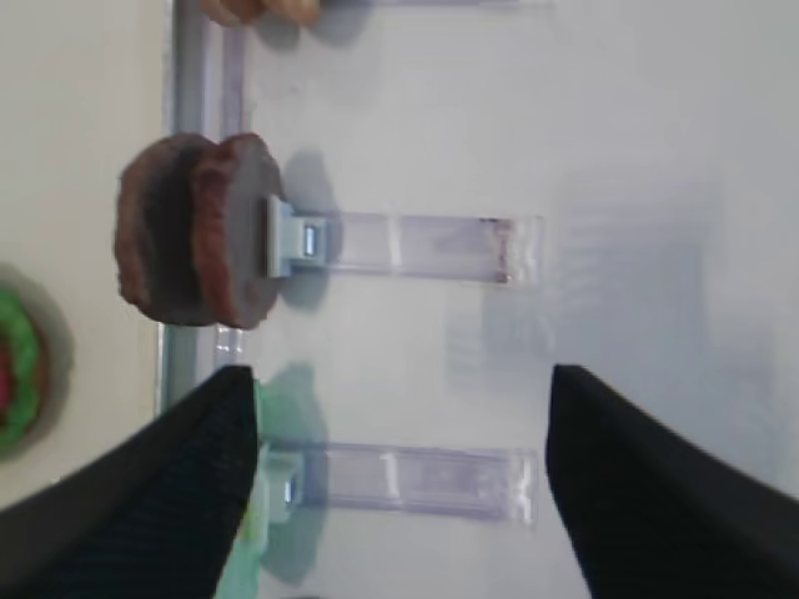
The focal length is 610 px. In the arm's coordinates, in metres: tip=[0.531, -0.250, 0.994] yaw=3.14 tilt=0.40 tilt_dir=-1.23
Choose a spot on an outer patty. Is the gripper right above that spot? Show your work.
Outer patty: pixel (159, 281)
Where the gripper would land: (453, 326)
Error right in the picture ≈ -0.123 m
Error up in the picture ≈ 0.024 m
Picture right, in the arm's axes = (cos(yaw), sin(yaw)) = (cos(3.14), sin(3.14)) = (-1.000, 0.002)
Picture up, in the arm's axes = (-sin(yaw), cos(yaw)) = (-0.002, -1.000)
Move = error right × picture right + error up × picture up = -0.123 × (-1.000, 0.002) + 0.024 × (-0.002, -1.000) = (0.123, -0.024) m
Target = tip + move = (0.531, -0.250) + (0.123, -0.024) = (0.654, -0.274) m
Length of the move = √(0.123² + (-0.024)²) = 0.125 m
Lined up (within 0.02 m)? 0.125 ≥ 0.02, so no
